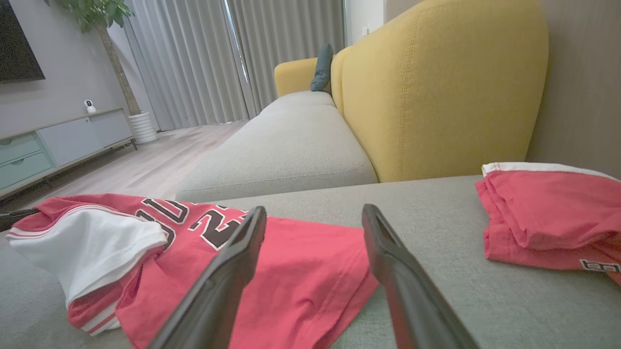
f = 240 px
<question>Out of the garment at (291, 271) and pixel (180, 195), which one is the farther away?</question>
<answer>pixel (180, 195)</answer>
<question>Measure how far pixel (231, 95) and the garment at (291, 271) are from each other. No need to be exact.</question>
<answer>3.91 m</answer>
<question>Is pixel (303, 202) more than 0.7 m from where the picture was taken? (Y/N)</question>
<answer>N</answer>
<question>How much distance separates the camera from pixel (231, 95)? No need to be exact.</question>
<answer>3.59 m</answer>
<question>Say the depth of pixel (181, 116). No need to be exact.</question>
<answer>3.73 m</answer>
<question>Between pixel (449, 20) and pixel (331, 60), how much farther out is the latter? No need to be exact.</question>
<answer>1.78 m</answer>
